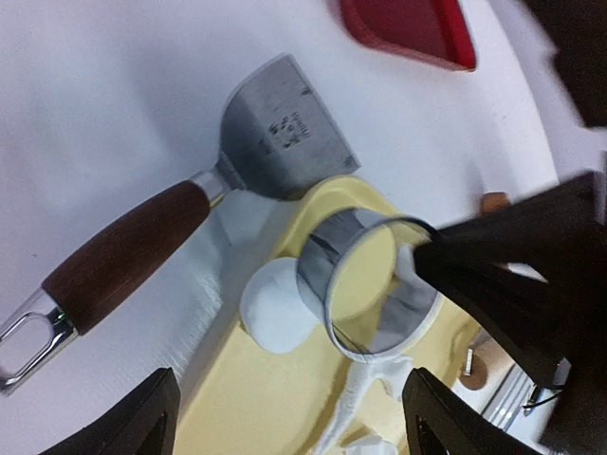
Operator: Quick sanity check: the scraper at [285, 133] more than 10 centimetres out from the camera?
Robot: yep
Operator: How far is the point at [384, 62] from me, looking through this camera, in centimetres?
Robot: about 23.3 centimetres
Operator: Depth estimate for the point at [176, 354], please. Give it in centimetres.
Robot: about 16.2 centimetres
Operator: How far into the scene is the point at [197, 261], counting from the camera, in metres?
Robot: about 0.170 metres
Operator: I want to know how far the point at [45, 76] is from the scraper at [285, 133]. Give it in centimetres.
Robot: about 15.1 centimetres
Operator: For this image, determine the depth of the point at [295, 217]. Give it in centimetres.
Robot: about 18.9 centimetres
